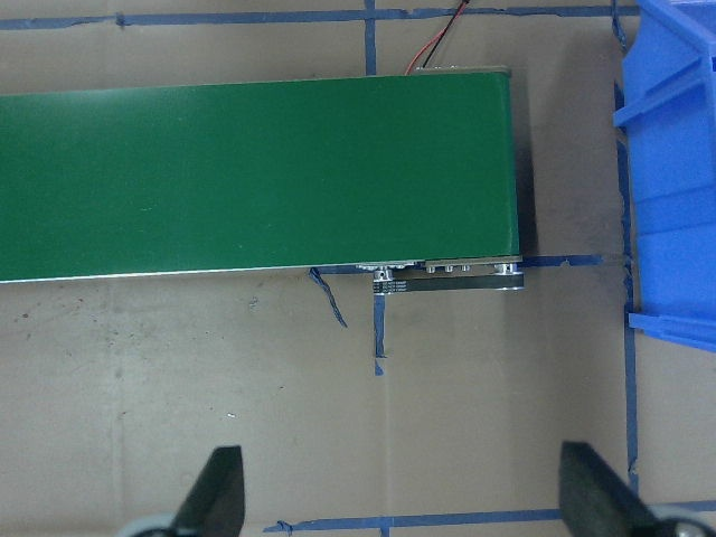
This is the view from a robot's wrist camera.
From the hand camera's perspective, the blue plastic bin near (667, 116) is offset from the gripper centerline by 151 millimeters up.
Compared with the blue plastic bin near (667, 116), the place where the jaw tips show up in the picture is lower.
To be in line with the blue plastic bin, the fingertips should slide 238 millimeters right.
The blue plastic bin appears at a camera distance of 423 millimeters.
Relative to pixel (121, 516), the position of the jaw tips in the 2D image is higher.
